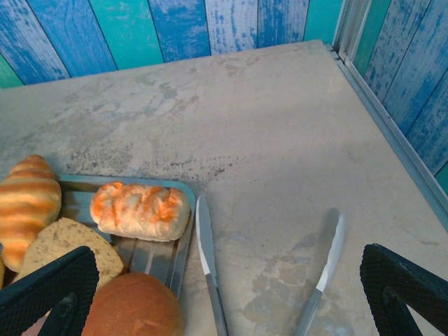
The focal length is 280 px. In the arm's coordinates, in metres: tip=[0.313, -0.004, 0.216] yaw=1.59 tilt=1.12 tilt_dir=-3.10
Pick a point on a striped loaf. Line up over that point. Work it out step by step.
Striped loaf: pixel (140, 210)
Going straight down, the gripper lands at: (242, 328)
Offset right in the picture ≈ -0.104 m
Offset up in the picture ≈ 0.104 m
Picture right, in the arm's axes = (cos(yaw), sin(yaw)) = (cos(1.59), sin(1.59)) = (-0.019, 1.000)
Picture up, in the arm's axes = (-sin(yaw), cos(yaw)) = (-1.000, -0.019)
Move = offset right * picture right + offset up * picture up = -0.104 * (-0.019, 1.000) + 0.104 * (-1.000, -0.019) = (-0.102, -0.106) m
Target = tip + move = (0.313, -0.004) + (-0.102, -0.106) = (0.211, -0.110) m
Distance to move = sqrt((-0.102)^2 + (-0.106)^2) = 0.147 m
Lined up before moving (within 0.02 m)? 0.147 >= 0.02, so no
